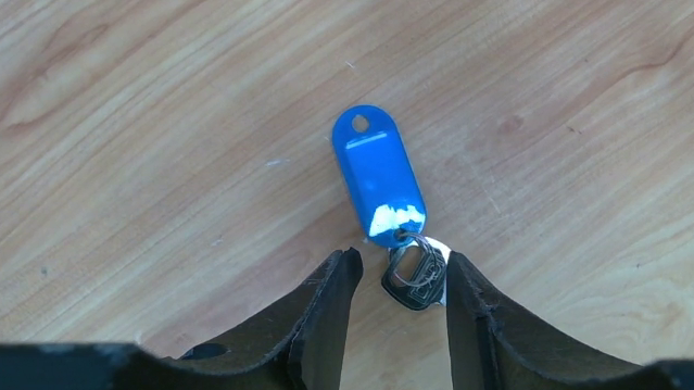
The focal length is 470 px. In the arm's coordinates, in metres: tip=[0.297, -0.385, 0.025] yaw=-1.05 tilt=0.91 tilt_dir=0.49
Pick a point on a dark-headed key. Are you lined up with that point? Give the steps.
Dark-headed key: pixel (415, 273)
Spot straight below the gripper: (396, 258)
Gap right in the picture ≈ 0.006 m
Gap up in the picture ≈ -0.006 m
Picture right, in the arm's axes = (cos(yaw), sin(yaw)) = (cos(-1.05), sin(-1.05)) = (0.498, -0.867)
Picture up, in the arm's axes = (-sin(yaw), cos(yaw)) = (0.867, 0.498)
Move = gap right · picture right + gap up · picture up = 0.006 · (0.498, -0.867) + (-0.006) · (0.867, 0.498) = (-0.002, -0.008) m
Target = tip + move = (0.297, -0.385) + (-0.002, -0.008) = (0.295, -0.393) m
Length of the move = √((-0.002)² + (-0.008)²) = 0.008 m
Lined up (within 0.02 m)? 0.008 < 0.02, so yes
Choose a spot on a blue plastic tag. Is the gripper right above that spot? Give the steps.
Blue plastic tag: pixel (378, 175)
Spot straight below the gripper: (396, 258)
Gap right in the picture ≈ -0.007 m
Gap up in the picture ≈ 0.027 m
Picture right, in the arm's axes = (cos(yaw), sin(yaw)) = (cos(-1.05), sin(-1.05)) = (0.498, -0.867)
Picture up, in the arm's axes = (-sin(yaw), cos(yaw)) = (0.867, 0.498)
Move = gap right · picture right + gap up · picture up = -0.007 · (0.498, -0.867) + 0.027 · (0.867, 0.498) = (0.020, 0.020) m
Target = tip + move = (0.297, -0.385) + (0.020, 0.020) = (0.317, -0.365) m
Length of the move = √(0.020² + 0.020²) = 0.028 m
Lined up (within 0.02 m)? 0.028 ≥ 0.02, so no
